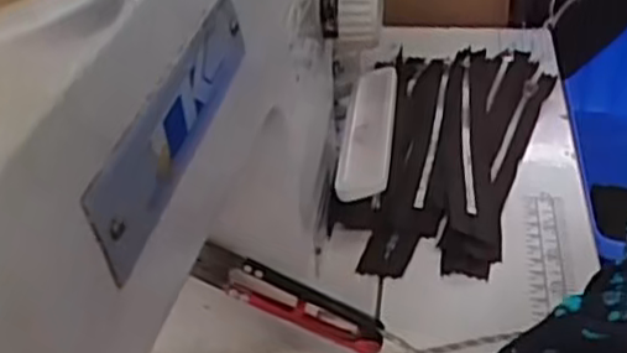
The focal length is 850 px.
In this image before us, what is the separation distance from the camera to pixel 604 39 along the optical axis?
0.730m

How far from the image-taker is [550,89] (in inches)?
21.95

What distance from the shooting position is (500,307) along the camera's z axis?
408 millimetres

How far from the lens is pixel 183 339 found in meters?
0.377

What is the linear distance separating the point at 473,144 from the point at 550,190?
5.3 centimetres

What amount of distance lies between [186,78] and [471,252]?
0.828 feet

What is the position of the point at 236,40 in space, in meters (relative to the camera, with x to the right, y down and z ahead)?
(-0.023, -0.040, 0.254)

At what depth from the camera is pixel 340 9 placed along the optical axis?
1.224 ft

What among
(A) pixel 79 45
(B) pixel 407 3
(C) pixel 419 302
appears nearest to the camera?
(A) pixel 79 45

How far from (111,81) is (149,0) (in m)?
0.031

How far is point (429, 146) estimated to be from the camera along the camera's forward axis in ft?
1.691

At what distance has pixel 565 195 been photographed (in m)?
0.478

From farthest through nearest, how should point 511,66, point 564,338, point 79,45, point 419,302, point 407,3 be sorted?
point 407,3
point 511,66
point 419,302
point 564,338
point 79,45

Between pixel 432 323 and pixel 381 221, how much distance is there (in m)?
0.078

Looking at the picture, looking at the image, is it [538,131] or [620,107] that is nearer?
[538,131]

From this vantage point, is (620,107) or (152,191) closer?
(152,191)

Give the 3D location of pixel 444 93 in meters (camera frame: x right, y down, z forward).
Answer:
(0.084, -0.053, 0.543)

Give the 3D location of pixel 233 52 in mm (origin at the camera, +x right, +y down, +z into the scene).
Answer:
(-23, -36, 251)

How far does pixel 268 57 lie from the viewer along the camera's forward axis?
0.994ft

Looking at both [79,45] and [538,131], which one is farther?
[538,131]

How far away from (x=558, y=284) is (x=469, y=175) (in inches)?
3.38

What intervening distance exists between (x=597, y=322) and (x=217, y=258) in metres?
0.151

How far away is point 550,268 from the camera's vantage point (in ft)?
1.409
